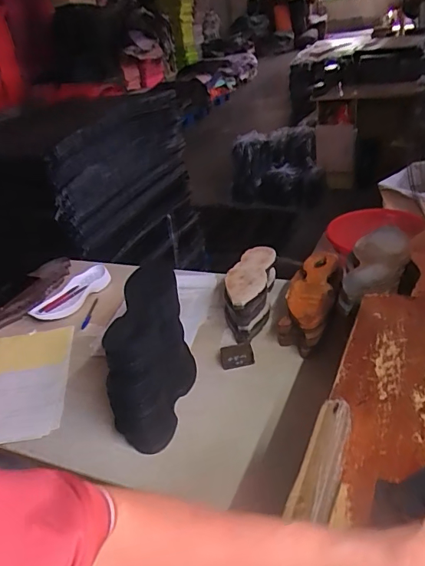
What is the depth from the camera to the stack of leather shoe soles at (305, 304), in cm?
99.5
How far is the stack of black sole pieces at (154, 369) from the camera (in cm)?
81.8
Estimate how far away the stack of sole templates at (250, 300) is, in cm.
105.7
